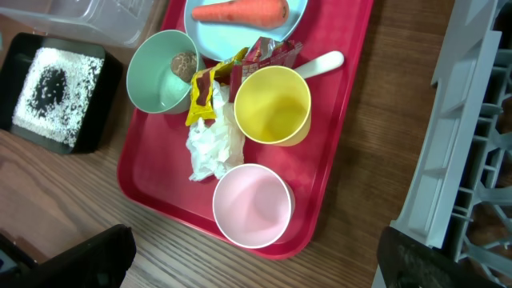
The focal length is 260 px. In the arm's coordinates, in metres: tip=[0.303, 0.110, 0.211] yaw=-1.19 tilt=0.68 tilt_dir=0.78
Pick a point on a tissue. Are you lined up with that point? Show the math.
Tissue: pixel (216, 141)
Going straight down, the gripper lands at: (310, 207)
Error right in the image: about -0.098 m
Error up in the image: about 0.074 m
Image right, in the arm's axes = (cos(yaw), sin(yaw)) = (cos(-1.19), sin(-1.19)) = (0.372, -0.928)
Image up, in the arm's axes = (-sin(yaw), cos(yaw)) = (0.928, 0.372)
Move = error right * image right + error up * image up = -0.098 * (0.372, -0.928) + 0.074 * (0.928, 0.372) = (0.032, 0.118) m
Goal = tip + move = (0.303, 0.110) + (0.032, 0.118) = (0.335, 0.228) m
Distance to move = sqrt(0.032^2 + 0.118^2) = 0.122 m
Lined up (within 0.02 m)? 0.122 >= 0.02, so no
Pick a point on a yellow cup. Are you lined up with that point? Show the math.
Yellow cup: pixel (273, 101)
Going straight down, the gripper lands at: (310, 207)
Error right in the image: about -0.035 m
Error up in the image: about 0.120 m
Image right, in the arm's axes = (cos(yaw), sin(yaw)) = (cos(-1.19), sin(-1.19)) = (0.372, -0.928)
Image up, in the arm's axes = (-sin(yaw), cos(yaw)) = (0.928, 0.372)
Move = error right * image right + error up * image up = -0.035 * (0.372, -0.928) + 0.120 * (0.928, 0.372) = (0.098, 0.077) m
Goal = tip + move = (0.303, 0.110) + (0.098, 0.077) = (0.401, 0.187) m
Distance to move = sqrt(0.098^2 + 0.077^2) = 0.125 m
Lined up (within 0.02 m)? 0.125 >= 0.02, so no
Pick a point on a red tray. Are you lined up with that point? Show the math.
Red tray: pixel (154, 167)
Going straight down, the gripper lands at: (310, 207)
Error right in the image: about -0.227 m
Error up in the image: about 0.052 m
Image right, in the arm's axes = (cos(yaw), sin(yaw)) = (cos(-1.19), sin(-1.19)) = (0.372, -0.928)
Image up, in the arm's axes = (-sin(yaw), cos(yaw)) = (0.928, 0.372)
Move = error right * image right + error up * image up = -0.227 * (0.372, -0.928) + 0.052 * (0.928, 0.372) = (-0.036, 0.230) m
Goal = tip + move = (0.303, 0.110) + (-0.036, 0.230) = (0.267, 0.340) m
Distance to move = sqrt((-0.036)^2 + 0.230^2) = 0.233 m
Lined up (within 0.02 m)? 0.233 >= 0.02, so no
